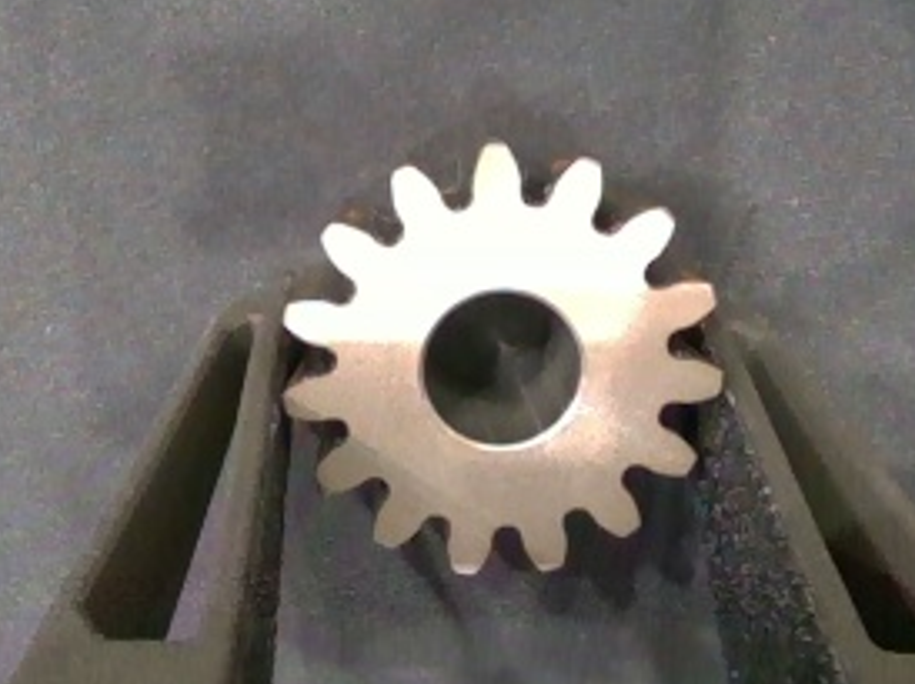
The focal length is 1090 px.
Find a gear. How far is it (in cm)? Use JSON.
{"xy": [505, 375], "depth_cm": 12.5}
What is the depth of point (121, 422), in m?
0.131
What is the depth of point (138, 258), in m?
0.126
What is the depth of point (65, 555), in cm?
13.5
